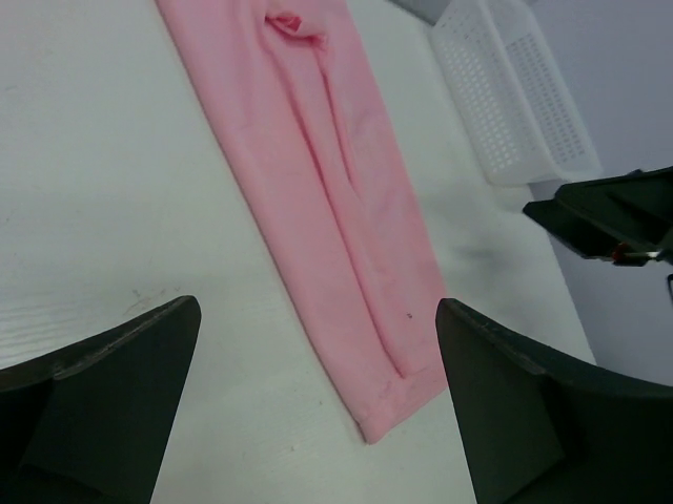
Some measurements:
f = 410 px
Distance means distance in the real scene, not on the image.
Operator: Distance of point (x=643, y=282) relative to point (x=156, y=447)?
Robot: 80.0 cm
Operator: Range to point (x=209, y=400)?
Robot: 24.8 cm
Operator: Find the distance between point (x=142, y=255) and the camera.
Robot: 24.8 cm
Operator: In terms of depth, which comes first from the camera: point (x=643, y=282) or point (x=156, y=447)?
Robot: Point (x=156, y=447)
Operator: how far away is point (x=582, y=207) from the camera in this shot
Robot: 31.5 cm
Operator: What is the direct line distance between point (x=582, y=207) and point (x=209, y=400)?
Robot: 30.3 cm
